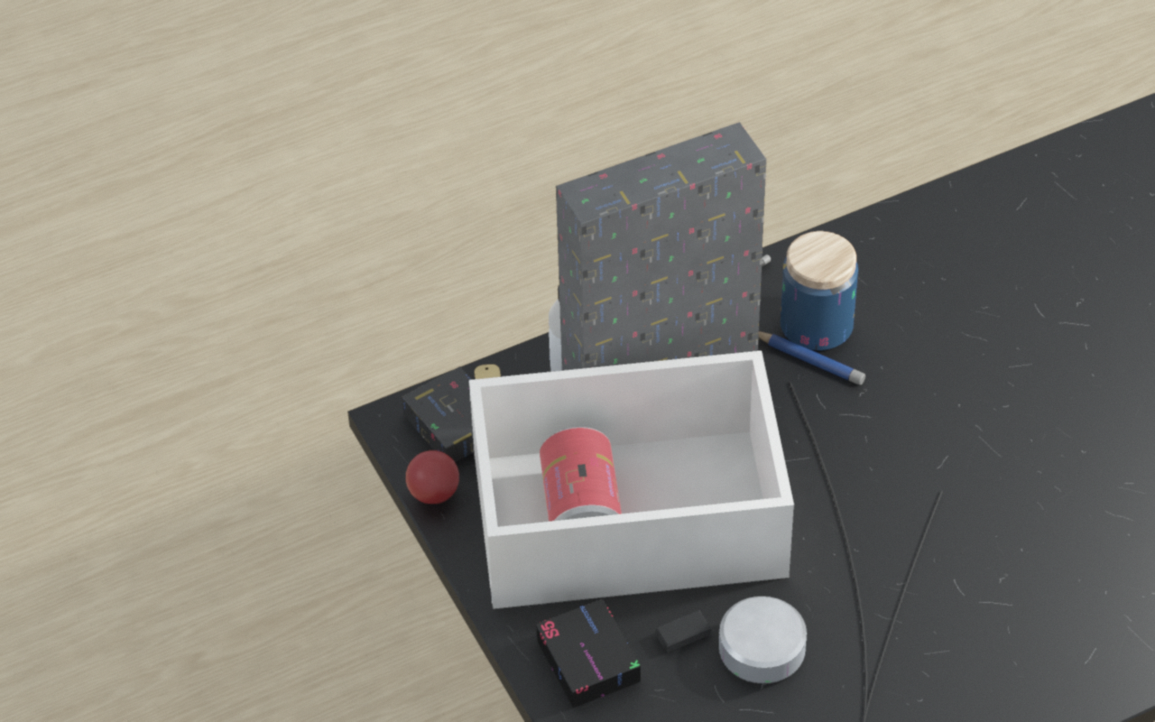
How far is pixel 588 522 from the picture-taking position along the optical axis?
2731 mm

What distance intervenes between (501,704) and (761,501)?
3.205 ft

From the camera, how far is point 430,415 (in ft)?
9.638

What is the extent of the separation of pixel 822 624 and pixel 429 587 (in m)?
1.057

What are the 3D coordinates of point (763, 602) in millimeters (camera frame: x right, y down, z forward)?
(184, 238, 2770)

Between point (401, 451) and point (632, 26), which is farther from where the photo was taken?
point (632, 26)

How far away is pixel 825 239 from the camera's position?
9.773 ft

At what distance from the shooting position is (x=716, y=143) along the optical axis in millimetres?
2776

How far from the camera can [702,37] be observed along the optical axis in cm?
443.9

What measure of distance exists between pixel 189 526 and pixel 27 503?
23.2 cm

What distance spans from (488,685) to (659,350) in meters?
0.883

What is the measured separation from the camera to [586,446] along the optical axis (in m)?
2.850

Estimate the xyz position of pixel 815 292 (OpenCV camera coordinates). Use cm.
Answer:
(25.0, -7.2, 295.4)

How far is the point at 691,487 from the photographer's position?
9.531ft

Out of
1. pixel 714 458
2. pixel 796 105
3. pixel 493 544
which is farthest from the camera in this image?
pixel 796 105

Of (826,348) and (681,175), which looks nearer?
(681,175)

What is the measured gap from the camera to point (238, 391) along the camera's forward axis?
3.981 meters

